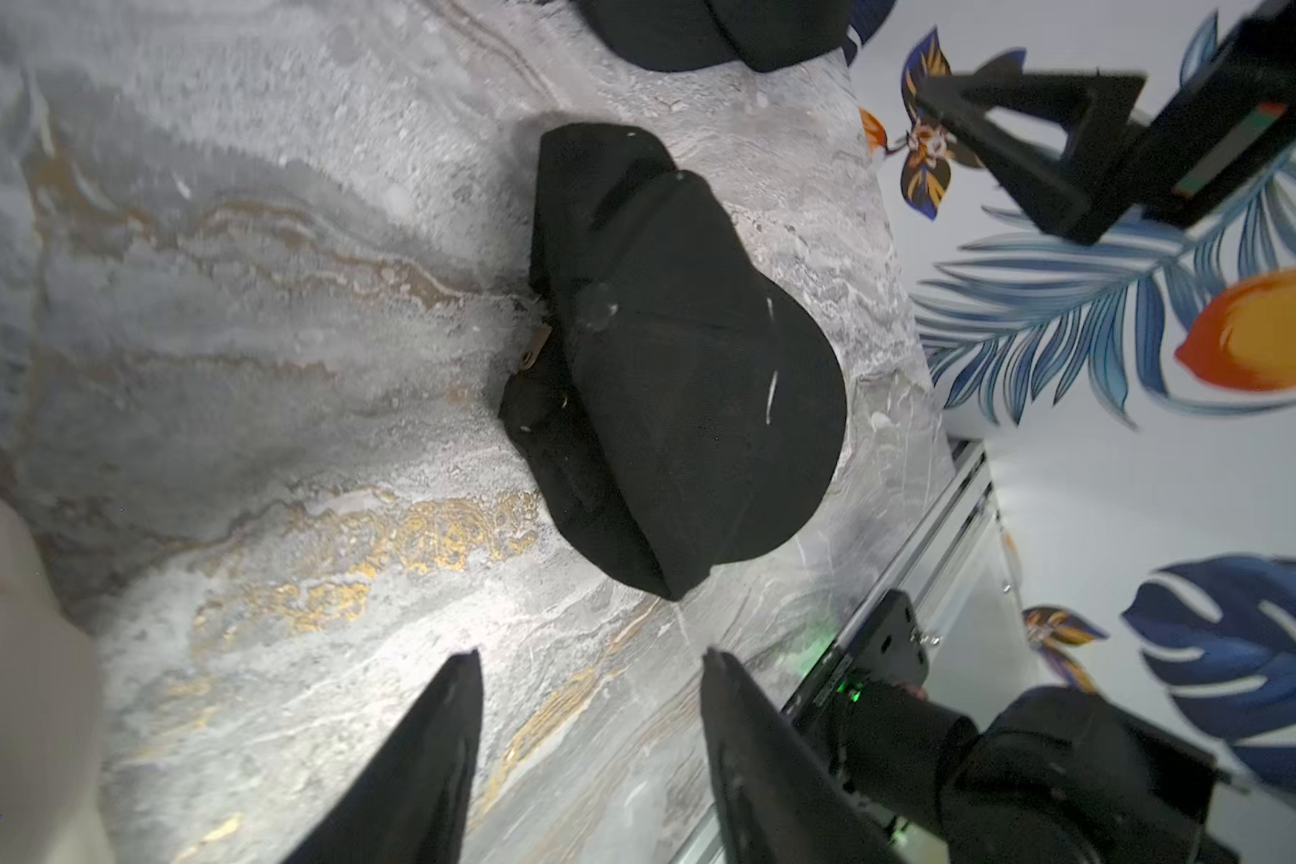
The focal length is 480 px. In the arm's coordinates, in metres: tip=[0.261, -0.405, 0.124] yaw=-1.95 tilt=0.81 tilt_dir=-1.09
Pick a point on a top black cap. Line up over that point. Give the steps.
Top black cap: at (664, 34)
Spot straight below the gripper: (431, 578)
Error right in the picture ≈ 0.113 m
Error up in the picture ≈ 0.261 m
Picture right, in the arm's axes = (cos(yaw), sin(yaw)) = (cos(-1.95), sin(-1.95)) = (-0.370, -0.929)
Picture up, in the arm's axes = (-sin(yaw), cos(yaw)) = (0.929, -0.370)
Move = error right × picture right + error up × picture up = 0.113 × (-0.370, -0.929) + 0.261 × (0.929, -0.370) = (0.201, -0.202) m
New position = tip + move = (0.261, -0.405) + (0.201, -0.202) = (0.462, -0.607) m
Distance to move = √(0.201² + (-0.202)²) = 0.285 m
Lined up before moving (within 0.02 m)? 0.285 ≥ 0.02, so no
